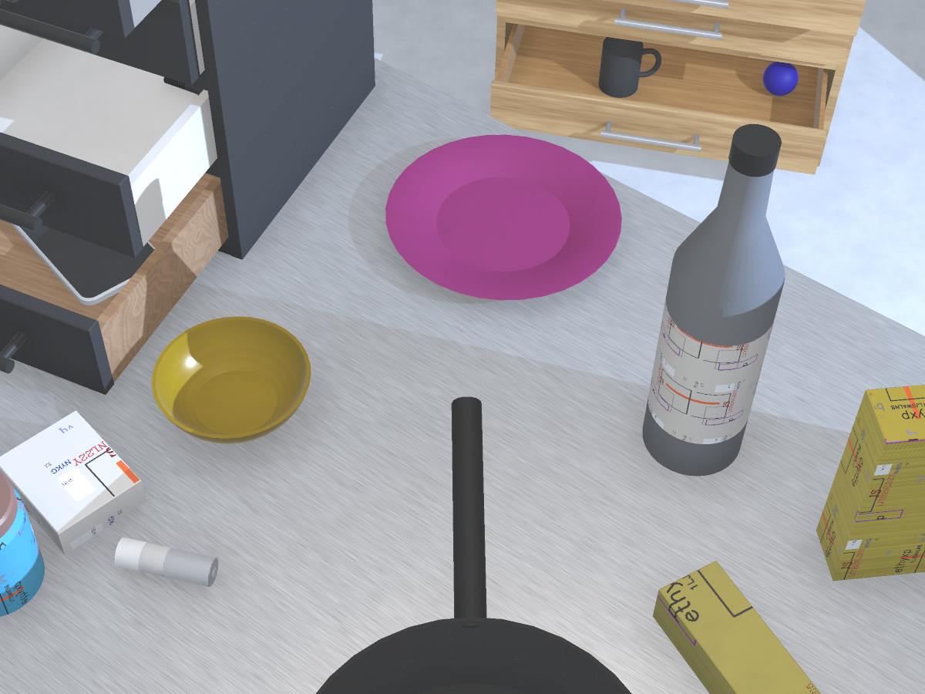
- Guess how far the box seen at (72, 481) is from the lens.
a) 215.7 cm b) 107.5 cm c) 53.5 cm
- b
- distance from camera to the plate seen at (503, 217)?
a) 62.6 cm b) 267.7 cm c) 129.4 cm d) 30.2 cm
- c
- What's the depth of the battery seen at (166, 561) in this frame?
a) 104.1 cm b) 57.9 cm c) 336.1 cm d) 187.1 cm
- a
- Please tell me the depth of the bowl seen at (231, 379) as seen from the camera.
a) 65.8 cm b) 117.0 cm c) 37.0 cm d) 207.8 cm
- b
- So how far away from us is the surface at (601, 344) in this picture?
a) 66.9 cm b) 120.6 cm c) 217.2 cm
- b
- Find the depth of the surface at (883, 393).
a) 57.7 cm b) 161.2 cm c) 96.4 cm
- c
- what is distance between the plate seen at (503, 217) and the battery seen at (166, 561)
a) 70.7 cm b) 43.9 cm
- b
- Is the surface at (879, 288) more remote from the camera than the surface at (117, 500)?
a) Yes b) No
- a
